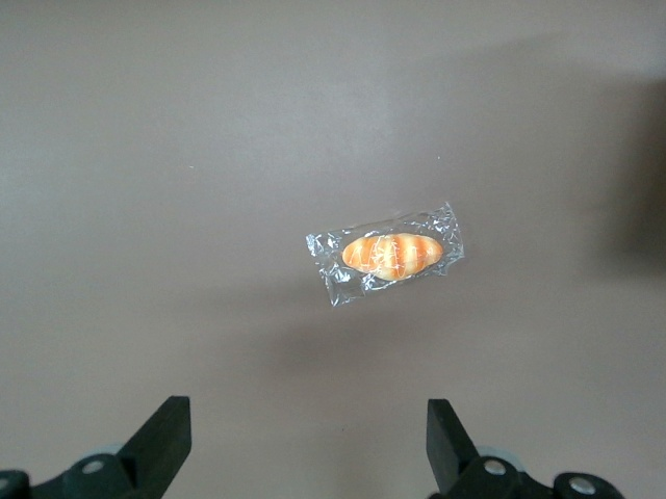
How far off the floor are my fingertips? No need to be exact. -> about 16 inches
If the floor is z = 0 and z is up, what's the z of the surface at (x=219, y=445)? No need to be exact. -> about 0 inches
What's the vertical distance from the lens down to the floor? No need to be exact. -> about 22 inches
